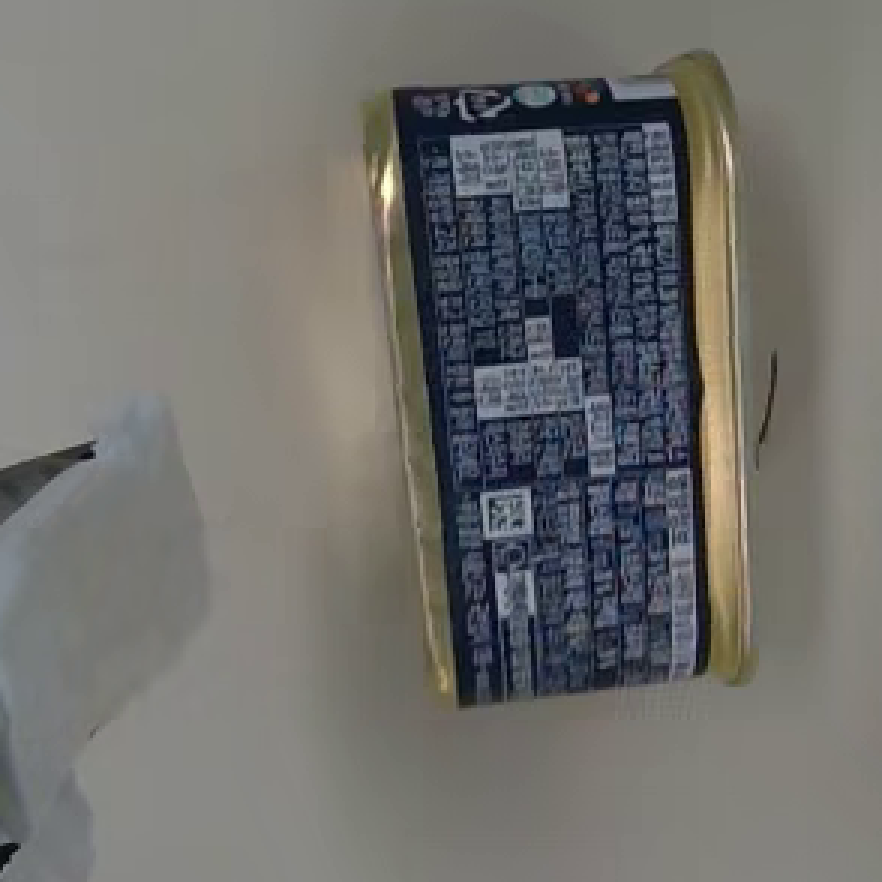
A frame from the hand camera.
How far away does the can sit from the point where this was shot (cm)? Tell me briefly.
Looks like 16.8 centimetres.
What's the can's width (cm)? Tell me briefly.
Just about 5.1 centimetres.
Along whichever side is longest, how long is the can (cm)? Tell me briefly.
9.2 centimetres, roughly.
